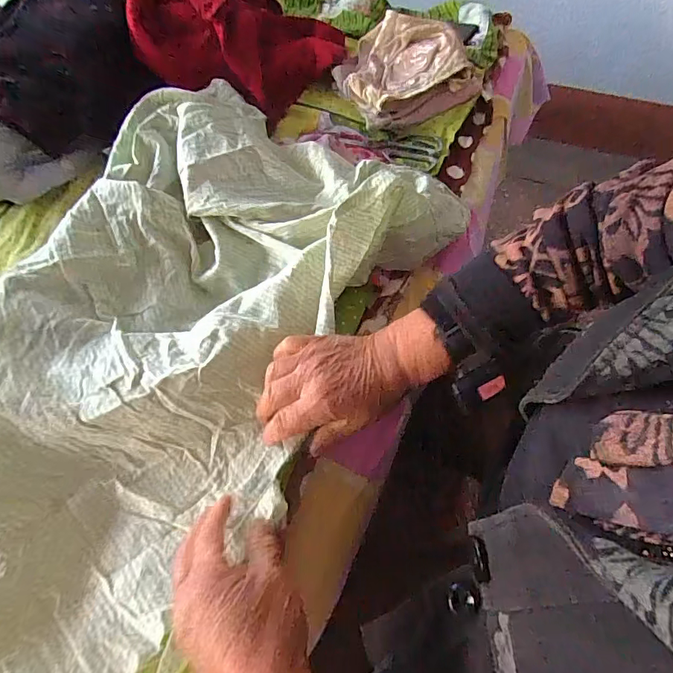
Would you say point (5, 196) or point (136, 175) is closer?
point (136, 175)

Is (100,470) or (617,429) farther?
(100,470)

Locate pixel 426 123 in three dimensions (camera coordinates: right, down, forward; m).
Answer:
(0.138, -0.328, 0.615)

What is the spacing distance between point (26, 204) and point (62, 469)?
0.406 meters

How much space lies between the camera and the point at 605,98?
3.526 ft

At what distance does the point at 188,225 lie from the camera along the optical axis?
518mm

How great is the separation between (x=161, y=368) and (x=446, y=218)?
0.349 metres

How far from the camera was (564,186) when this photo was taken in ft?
4.098

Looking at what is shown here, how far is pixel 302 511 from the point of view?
17.61 inches

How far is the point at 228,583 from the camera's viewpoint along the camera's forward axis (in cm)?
31.4

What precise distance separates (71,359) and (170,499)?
0.157 meters

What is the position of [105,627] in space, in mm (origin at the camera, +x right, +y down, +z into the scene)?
(-170, 215, 405)

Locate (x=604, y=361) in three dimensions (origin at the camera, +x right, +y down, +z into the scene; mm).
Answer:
(138, 12, 212)

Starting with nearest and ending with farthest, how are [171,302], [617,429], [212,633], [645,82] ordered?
[617,429] < [212,633] < [171,302] < [645,82]

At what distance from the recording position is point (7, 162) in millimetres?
609

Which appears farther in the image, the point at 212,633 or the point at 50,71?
the point at 50,71

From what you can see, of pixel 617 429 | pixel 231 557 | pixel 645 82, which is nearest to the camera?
pixel 617 429

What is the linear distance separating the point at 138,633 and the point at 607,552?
36.0 cm

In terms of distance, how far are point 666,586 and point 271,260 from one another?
0.442m

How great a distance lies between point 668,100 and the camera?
41.77 inches

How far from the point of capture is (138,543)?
427 millimetres

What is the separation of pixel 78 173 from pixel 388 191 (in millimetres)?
475

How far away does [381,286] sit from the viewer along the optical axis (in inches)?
19.96
